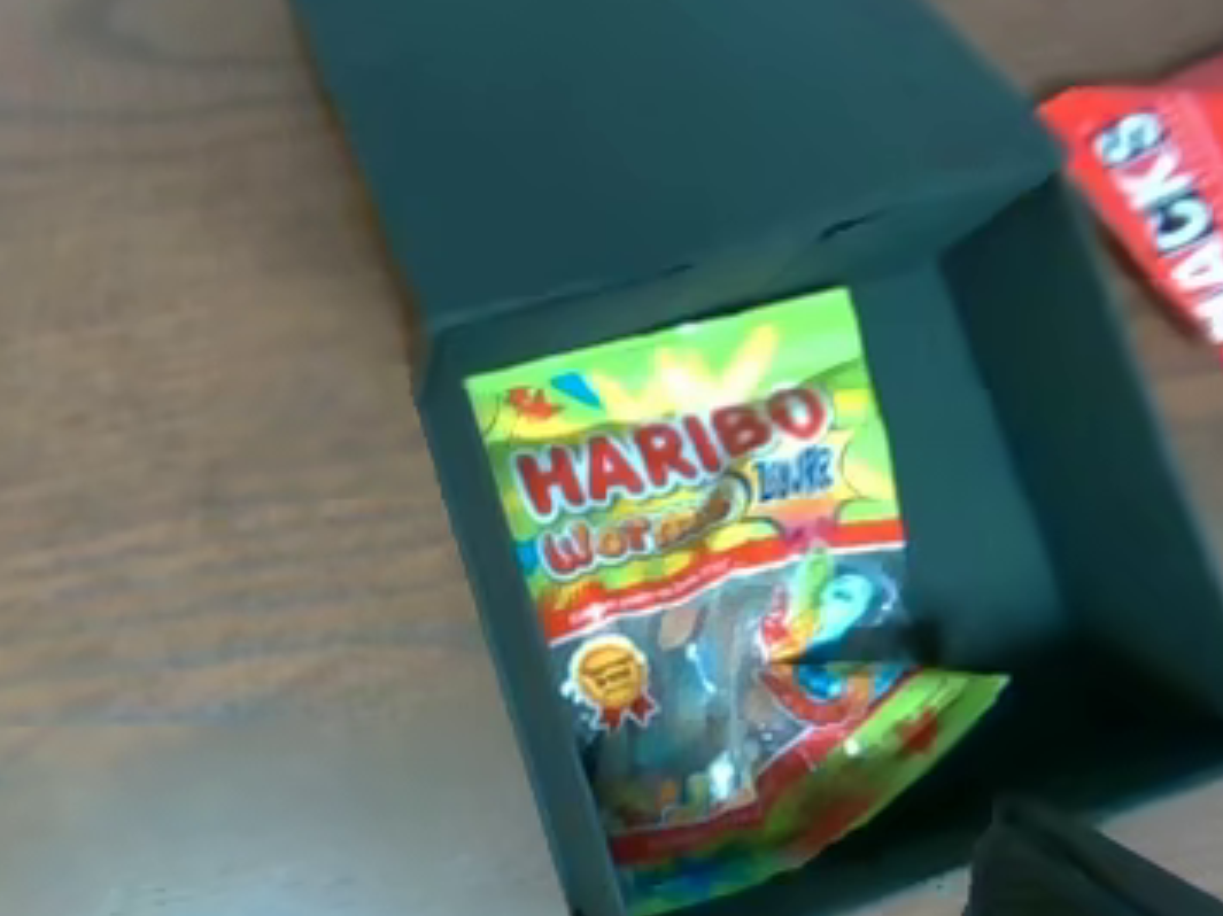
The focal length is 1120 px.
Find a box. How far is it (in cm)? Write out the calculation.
Position in the image: (683, 129)
Endpoints: (425, 419), (1063, 187)
Span in the image = sqrt((1063 - 425)**2 + (419 - 187)**2) = 679 px
Actual span ~ 20.7 cm
Distance = focal length * actual span / span in the image = 1120 * 20.7 / 679 = 34.1 cm
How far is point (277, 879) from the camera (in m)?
0.358
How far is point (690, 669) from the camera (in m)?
0.350
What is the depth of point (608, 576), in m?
0.353
